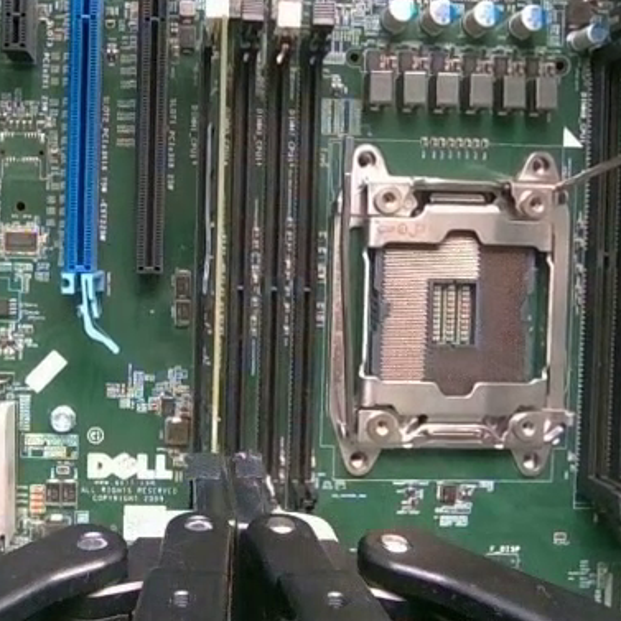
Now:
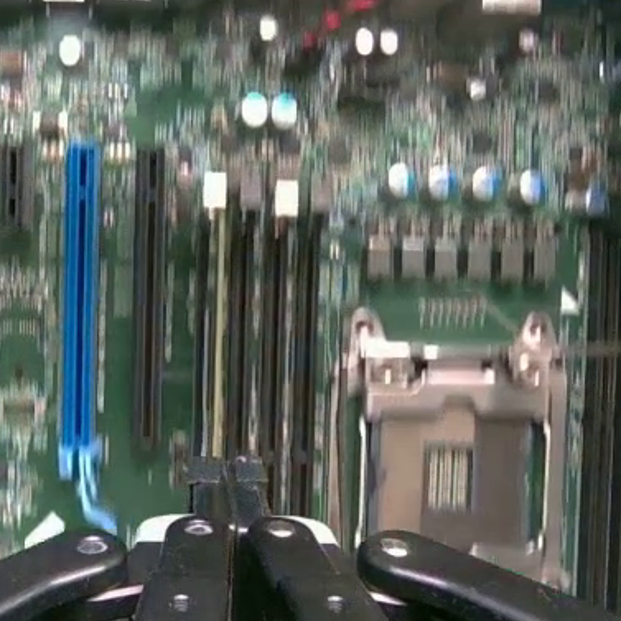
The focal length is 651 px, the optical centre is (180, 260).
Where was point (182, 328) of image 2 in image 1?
[184, 162]
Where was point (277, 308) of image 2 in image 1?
[280, 141]
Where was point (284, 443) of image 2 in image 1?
[287, 279]
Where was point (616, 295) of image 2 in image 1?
[618, 131]
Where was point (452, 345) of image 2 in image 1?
[454, 179]
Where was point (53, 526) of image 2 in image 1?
[56, 365]
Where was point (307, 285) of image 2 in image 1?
[309, 116]
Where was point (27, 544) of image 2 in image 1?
[28, 378]
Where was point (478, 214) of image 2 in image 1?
[480, 51]
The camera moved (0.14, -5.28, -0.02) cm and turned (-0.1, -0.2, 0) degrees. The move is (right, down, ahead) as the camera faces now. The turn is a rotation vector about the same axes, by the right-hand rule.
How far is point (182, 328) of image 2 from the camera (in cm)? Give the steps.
Same point in image 1: (184, 162)
Lens distortion: small
With the camera's turn undone = (184, 162) rotated by (0.1, 0.2, 0) degrees = (186, 161)
Shift in y = 161 - 328 = -167 px
Pixels from centre = 161 - 260 = -99 px
Depth = (focal length × move down - pixels from centre × move ahead) / shift = (651 × (-5.28) - (-99) × (-0.02)) / (-167) = (-3437.28 - 1.98) / (-167) = -3439.26 / (-167) = 20.6 cm
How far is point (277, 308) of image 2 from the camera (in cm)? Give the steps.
Same point in image 1: (280, 141)
Lens distortion: small
With the camera's turn undone = (280, 141) rotated by (0.1, 0.2, 0) degrees = (282, 140)
Shift in y = 140 - 308 = -168 px
Pixels from centre = 140 - 260 = -120 px
Depth = (focal length × move down - pixels from centre × move ahead) / shift = (651 × (-5.28) - (-120) × (-0.02)) / (-168) = (-3437.28 - 2.4) / (-168) = -3439.68 / (-168) = 20.5 cm
